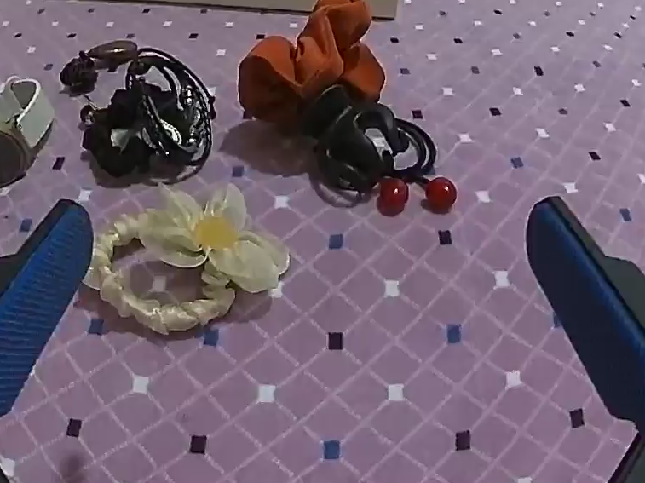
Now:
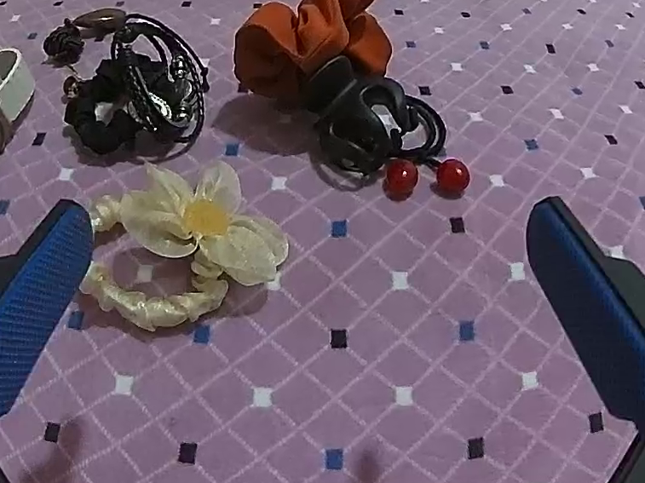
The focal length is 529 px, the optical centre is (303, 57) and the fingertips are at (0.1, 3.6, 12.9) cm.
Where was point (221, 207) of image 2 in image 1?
[228, 224]
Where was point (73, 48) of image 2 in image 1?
[88, 79]
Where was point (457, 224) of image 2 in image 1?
[445, 236]
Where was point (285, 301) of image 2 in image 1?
[286, 308]
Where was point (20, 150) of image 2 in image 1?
[41, 173]
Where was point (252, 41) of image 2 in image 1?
[255, 71]
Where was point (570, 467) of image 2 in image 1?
[553, 459]
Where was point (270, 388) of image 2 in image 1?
[274, 386]
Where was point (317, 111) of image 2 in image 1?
[315, 135]
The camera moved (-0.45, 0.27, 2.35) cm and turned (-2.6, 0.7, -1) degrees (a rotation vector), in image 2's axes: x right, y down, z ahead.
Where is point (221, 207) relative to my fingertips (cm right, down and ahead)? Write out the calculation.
In image 1: (228, 224)
Lens distortion: too large to triangulate
Depth by eye ≈ 20.9 cm
Right of the camera ≈ -3.4 cm
Down from the camera ≈ 6.2 cm
From the fingertips = (right, down, depth) - fingertips = (-3.4, 6.2, 20.9) - (0.1, 3.6, 12.9) = (-3.5, 2.6, 8.0) cm
Between the fingers? no
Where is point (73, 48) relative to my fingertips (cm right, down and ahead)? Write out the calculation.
In image 1: (88, 79)
Lens distortion: too large to triangulate
Depth by eye ≈ 31.8 cm
Right of the camera ≈ -14.8 cm
Down from the camera ≈ -0.6 cm
From the fingertips = (right, down, depth) - fingertips = (-14.8, -0.6, 31.8) - (0.1, 3.6, 12.9) = (-14.9, -4.2, 18.9) cm
Between the fingers? no
